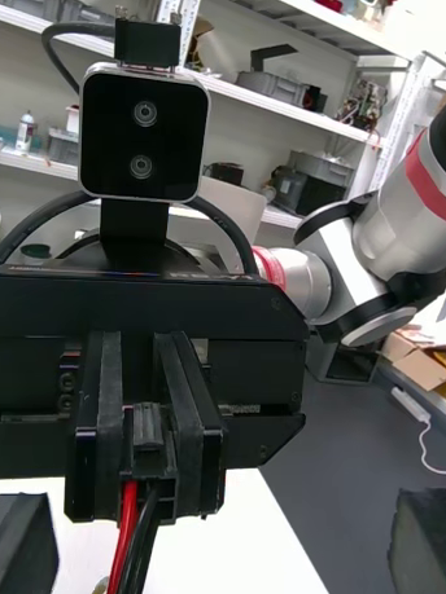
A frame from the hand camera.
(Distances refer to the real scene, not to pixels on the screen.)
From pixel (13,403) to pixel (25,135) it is 259.1cm.
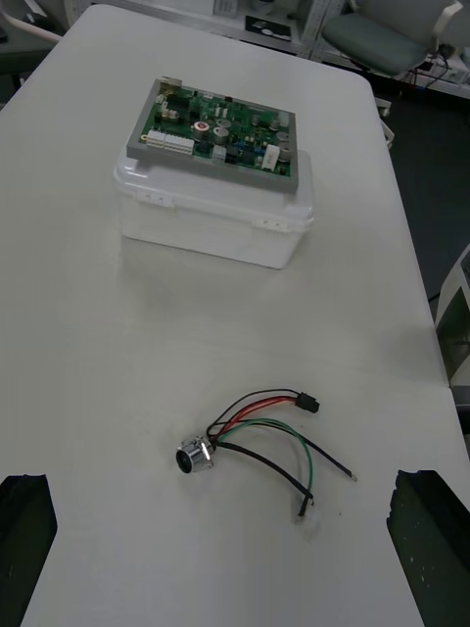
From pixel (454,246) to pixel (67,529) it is 210.3cm.
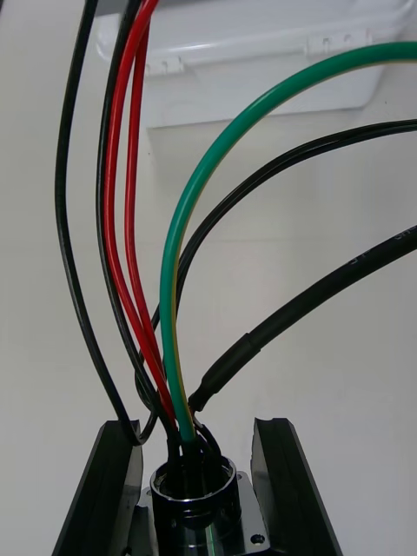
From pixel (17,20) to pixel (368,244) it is 56.4cm.
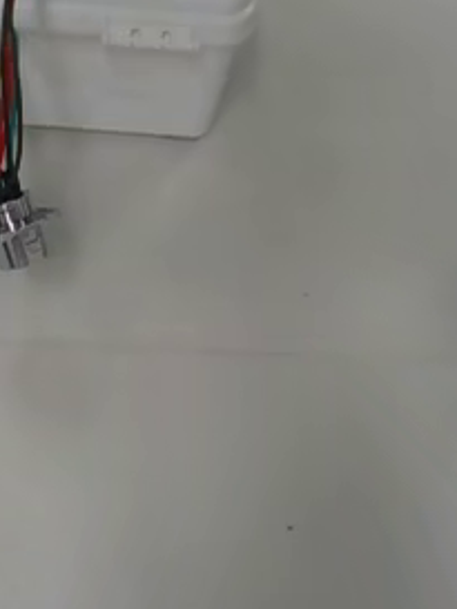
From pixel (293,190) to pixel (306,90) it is 8.6cm.
